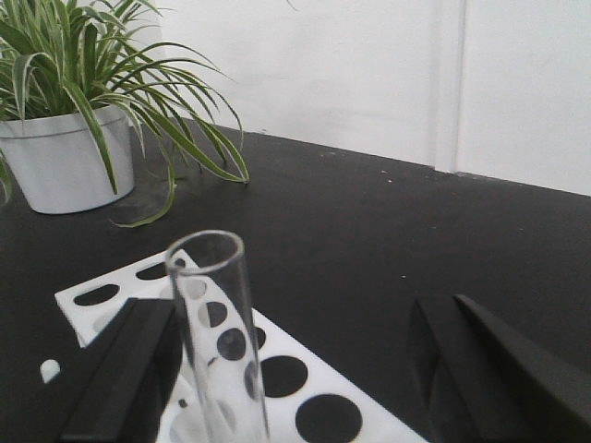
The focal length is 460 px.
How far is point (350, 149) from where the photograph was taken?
775mm

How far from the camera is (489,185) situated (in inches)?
23.18

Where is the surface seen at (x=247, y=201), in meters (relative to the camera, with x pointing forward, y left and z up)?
(0.605, 0.063, 0.006)

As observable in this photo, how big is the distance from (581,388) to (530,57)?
1.797 feet

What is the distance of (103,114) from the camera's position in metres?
0.579

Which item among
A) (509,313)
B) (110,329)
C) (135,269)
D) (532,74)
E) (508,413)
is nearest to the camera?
(508,413)

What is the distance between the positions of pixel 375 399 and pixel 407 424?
2.5 cm

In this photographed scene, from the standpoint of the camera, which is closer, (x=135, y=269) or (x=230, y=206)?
(x=135, y=269)

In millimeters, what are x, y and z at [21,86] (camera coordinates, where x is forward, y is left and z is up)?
(409, 243, 107)

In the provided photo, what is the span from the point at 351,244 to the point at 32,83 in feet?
1.333

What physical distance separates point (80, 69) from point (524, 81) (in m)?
0.524

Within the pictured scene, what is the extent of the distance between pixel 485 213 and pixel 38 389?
454mm

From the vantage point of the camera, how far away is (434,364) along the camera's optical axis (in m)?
0.095

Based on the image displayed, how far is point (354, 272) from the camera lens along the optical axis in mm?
422

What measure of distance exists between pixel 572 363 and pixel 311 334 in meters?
0.175

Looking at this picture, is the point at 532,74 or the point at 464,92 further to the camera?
the point at 464,92

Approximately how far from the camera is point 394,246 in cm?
46.1

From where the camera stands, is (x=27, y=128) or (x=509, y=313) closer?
(x=509, y=313)

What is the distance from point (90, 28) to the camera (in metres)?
0.515

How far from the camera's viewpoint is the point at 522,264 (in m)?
0.414

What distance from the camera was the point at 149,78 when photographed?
2.163 feet

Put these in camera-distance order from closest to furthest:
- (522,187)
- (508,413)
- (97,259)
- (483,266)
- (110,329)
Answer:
(508,413), (110,329), (483,266), (97,259), (522,187)

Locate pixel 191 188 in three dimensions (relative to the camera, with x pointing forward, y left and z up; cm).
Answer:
(66.4, 15.0, 2.5)
